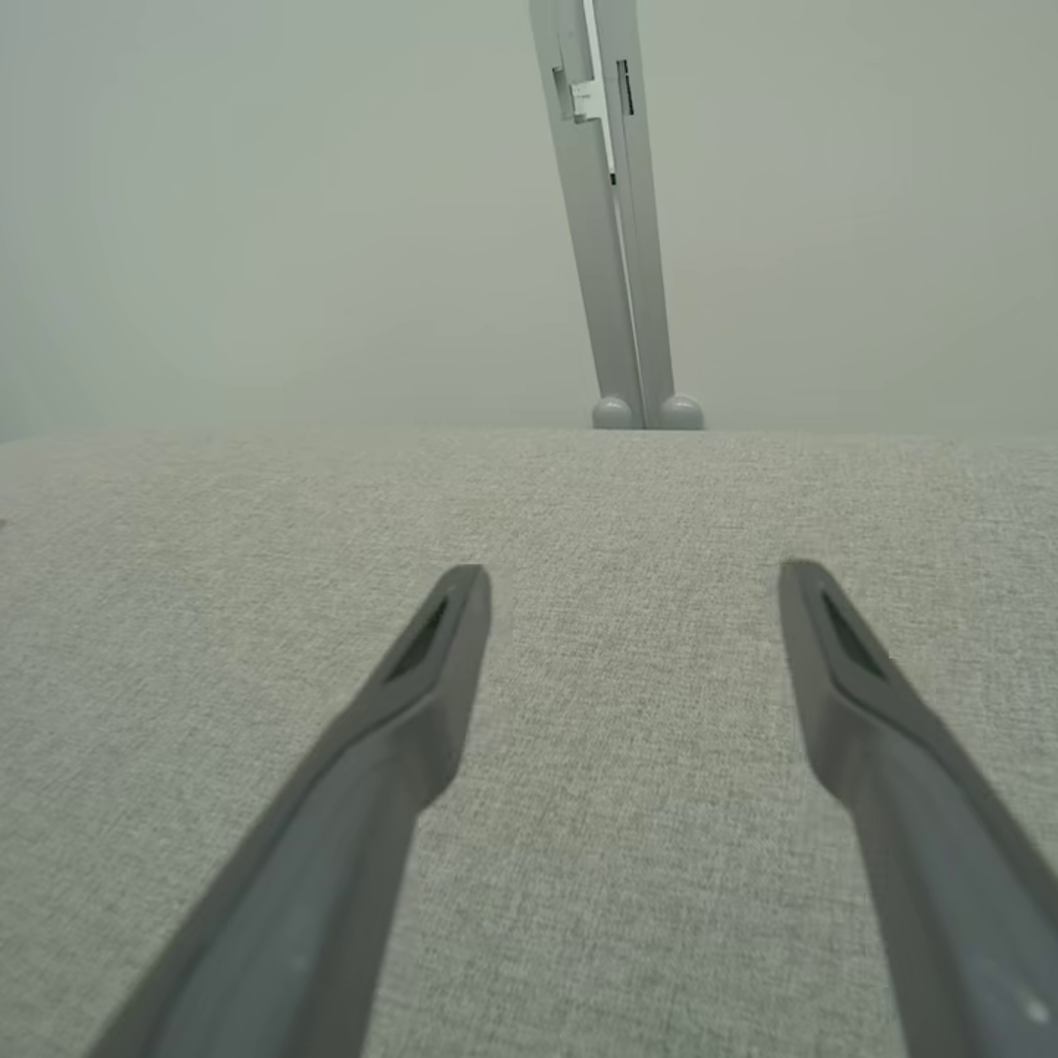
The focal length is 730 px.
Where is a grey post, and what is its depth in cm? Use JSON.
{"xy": [616, 221], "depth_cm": 58.7}
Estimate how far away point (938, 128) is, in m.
0.481
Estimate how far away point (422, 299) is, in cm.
68.3
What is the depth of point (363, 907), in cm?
6.6
